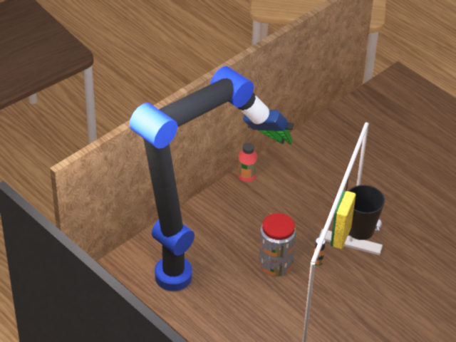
Prompt: Width of the jar please.
Response: 0.08 metres.

Prompt: For a 0.1 metres opening, is the bottle narrow enough? Yes or no?
Response: Yes.

Prompt: Along whichever side is longest, how long is the jar?
Response: 0.16 metres.

Prompt: how far the sponge at (343, 219) from the bottle at (247, 163)
Response: 0.60 metres.

Prompt: How far away from the viewer does the sponge sit?
Response: 2.86 metres.

